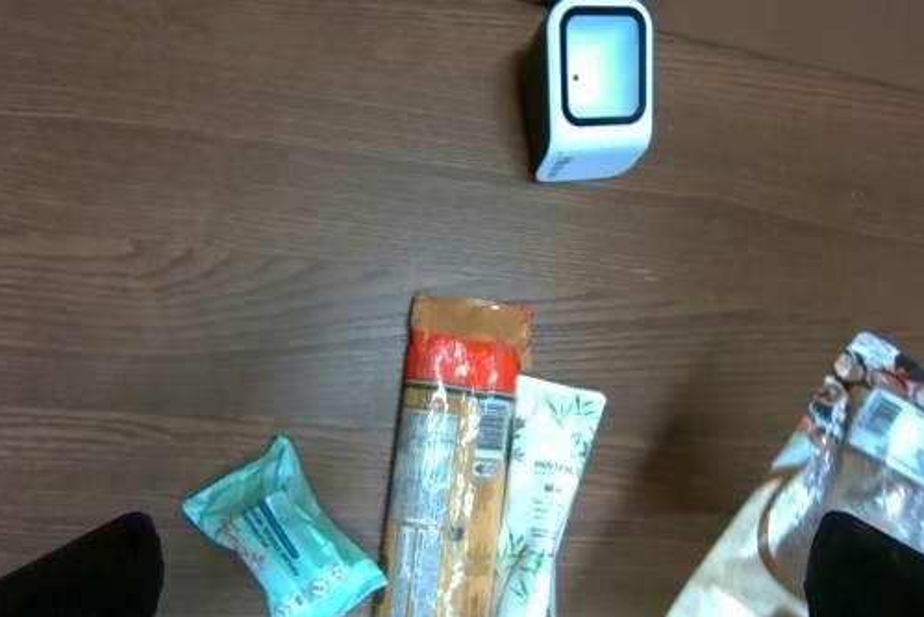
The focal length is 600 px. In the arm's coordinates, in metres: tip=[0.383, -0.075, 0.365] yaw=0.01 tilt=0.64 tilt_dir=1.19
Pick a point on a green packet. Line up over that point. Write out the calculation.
Green packet: at (258, 516)
Where the gripper would land: (332, 441)
Offset right in the image ≈ -0.049 m
Offset up in the image ≈ -0.048 m
Image right, in the arm's axes = (cos(yaw), sin(yaw)) = (cos(0.01), sin(0.01)) = (1.000, 0.010)
Image up, in the arm's axes = (-sin(yaw), cos(yaw)) = (-0.010, 1.000)
Move = offset right × image right + offset up × image up = -0.049 × (1.000, 0.010) + (-0.048) × (-0.010, 1.000) = (-0.049, -0.048) m
New position = tip + move = (0.383, -0.075) + (-0.049, -0.048) = (0.334, -0.123) m
Distance to move = √((-0.049)² + (-0.048)²) = 0.069 m
Lined up already (within 0.02 m)? 0.069 ≥ 0.02, so no
